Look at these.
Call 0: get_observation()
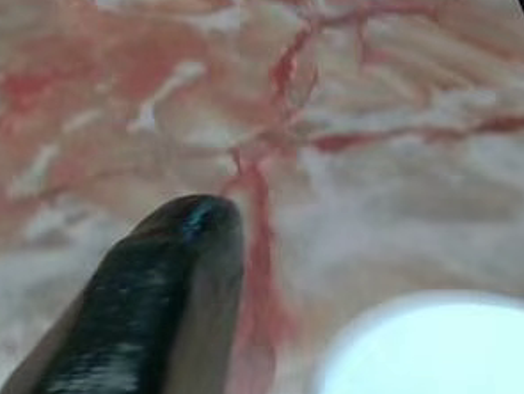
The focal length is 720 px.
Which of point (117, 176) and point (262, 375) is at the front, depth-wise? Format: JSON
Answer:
{"answer": "point (262, 375)"}
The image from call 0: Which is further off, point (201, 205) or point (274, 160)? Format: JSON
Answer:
{"answer": "point (274, 160)"}
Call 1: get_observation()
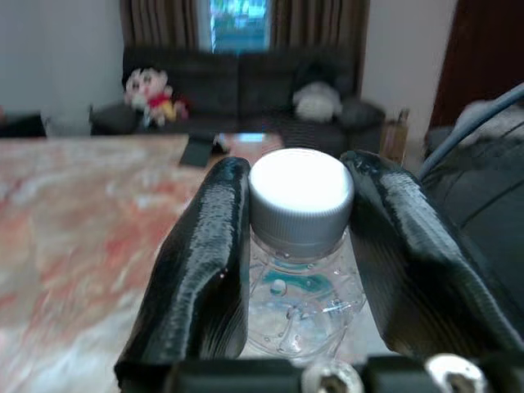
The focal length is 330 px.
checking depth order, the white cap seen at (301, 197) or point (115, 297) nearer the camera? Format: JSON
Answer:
{"answer": "white cap seen at (301, 197)"}
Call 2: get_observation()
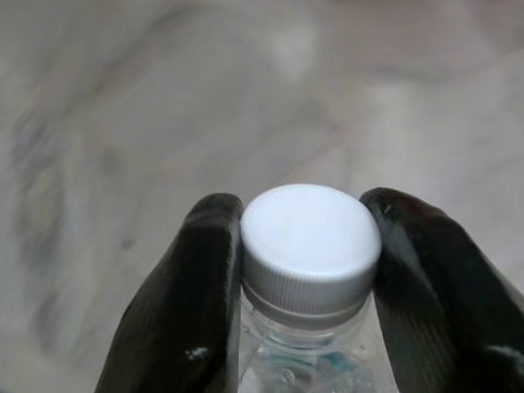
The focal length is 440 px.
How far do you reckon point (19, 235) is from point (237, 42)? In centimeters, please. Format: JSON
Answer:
{"answer_cm": 52.7}
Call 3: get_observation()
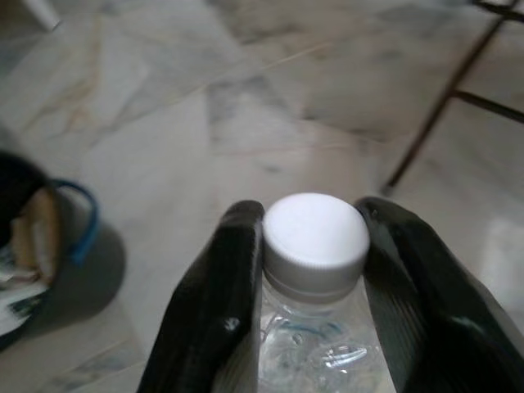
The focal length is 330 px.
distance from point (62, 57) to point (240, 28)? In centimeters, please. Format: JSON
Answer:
{"answer_cm": 46.7}
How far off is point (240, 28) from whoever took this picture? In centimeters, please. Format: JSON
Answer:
{"answer_cm": 87.5}
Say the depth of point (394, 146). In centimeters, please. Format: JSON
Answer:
{"answer_cm": 84.1}
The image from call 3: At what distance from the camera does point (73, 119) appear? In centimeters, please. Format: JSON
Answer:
{"answer_cm": 81.7}
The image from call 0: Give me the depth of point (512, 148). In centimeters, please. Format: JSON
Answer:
{"answer_cm": 33.1}
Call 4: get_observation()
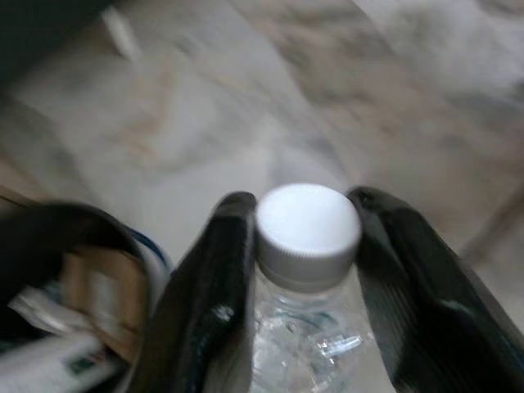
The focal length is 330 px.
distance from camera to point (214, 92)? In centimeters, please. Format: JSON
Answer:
{"answer_cm": 85.9}
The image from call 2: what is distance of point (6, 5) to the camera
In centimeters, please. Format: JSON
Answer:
{"answer_cm": 81.8}
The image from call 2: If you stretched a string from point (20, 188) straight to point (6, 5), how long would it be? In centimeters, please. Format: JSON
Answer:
{"answer_cm": 38.1}
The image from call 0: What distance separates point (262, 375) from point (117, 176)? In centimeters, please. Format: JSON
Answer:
{"answer_cm": 11.8}
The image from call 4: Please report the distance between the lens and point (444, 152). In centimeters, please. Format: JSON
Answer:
{"answer_cm": 88.5}
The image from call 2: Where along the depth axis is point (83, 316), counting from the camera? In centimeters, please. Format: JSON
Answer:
{"answer_cm": 66.5}
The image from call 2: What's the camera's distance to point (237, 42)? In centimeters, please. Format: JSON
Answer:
{"answer_cm": 83.6}
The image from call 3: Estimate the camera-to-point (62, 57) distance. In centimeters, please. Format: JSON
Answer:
{"answer_cm": 84.3}
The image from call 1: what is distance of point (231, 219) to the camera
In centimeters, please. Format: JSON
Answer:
{"answer_cm": 6.4}
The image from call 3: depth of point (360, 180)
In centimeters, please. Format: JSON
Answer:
{"answer_cm": 81.8}
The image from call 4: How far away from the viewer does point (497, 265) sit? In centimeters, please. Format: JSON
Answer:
{"answer_cm": 84.0}
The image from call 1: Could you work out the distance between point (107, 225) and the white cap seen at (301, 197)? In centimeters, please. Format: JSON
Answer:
{"answer_cm": 46.2}
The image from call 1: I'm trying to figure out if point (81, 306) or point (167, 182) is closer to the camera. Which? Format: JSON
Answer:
{"answer": "point (81, 306)"}
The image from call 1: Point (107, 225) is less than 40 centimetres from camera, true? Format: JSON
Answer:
{"answer": false}
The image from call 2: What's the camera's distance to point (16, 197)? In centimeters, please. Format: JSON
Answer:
{"answer_cm": 73.1}
